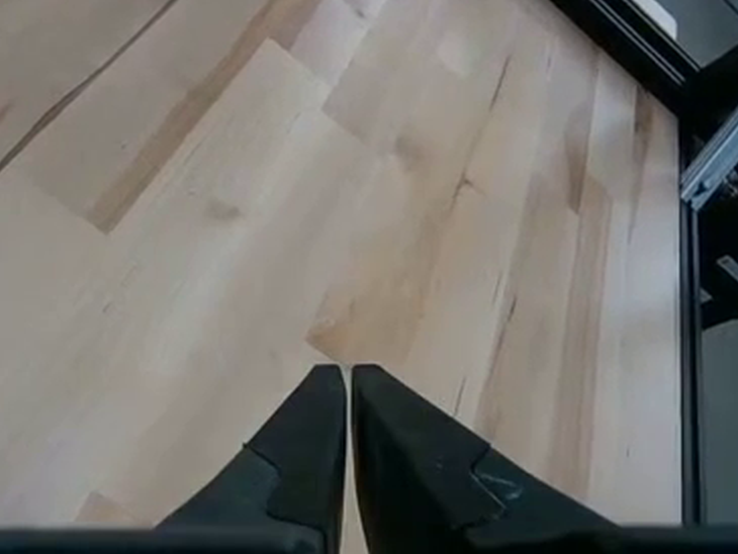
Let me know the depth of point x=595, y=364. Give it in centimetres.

38 centimetres

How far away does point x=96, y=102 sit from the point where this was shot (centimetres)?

25 centimetres

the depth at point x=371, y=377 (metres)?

0.10 metres

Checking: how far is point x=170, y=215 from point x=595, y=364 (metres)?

0.25 metres

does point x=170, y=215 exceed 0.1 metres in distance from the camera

Yes

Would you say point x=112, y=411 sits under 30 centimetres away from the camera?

Yes

